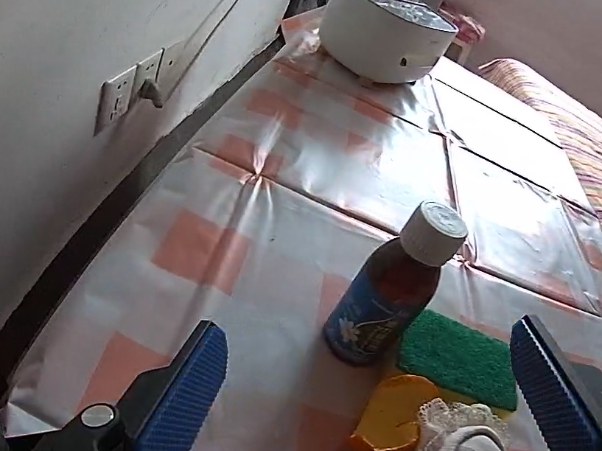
To fix the centring error on the sponge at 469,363, should the camera be rotated right or left?
Answer: right
Which of the dark bottle at 399,276 or the sponge survives longer if the picture is cropped downward from its top?
Answer: the sponge
